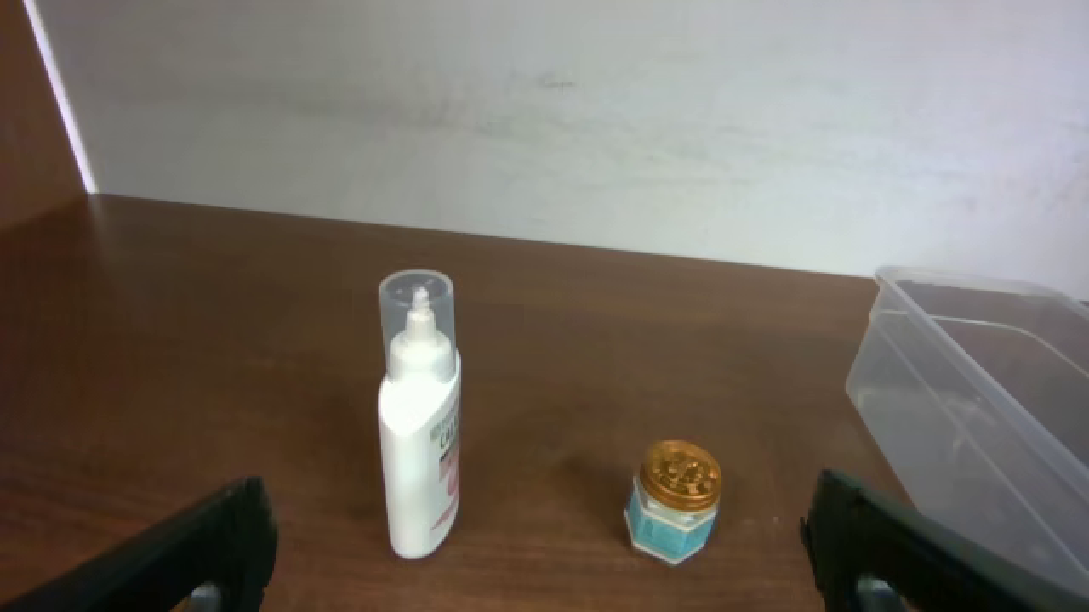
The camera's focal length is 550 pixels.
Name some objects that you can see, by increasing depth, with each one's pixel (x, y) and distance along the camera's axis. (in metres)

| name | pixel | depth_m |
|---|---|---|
| white plastic bottle | [419, 398] | 0.226 |
| small jar with gold lid | [671, 512] | 0.263 |
| clear plastic container | [974, 391] | 0.292 |

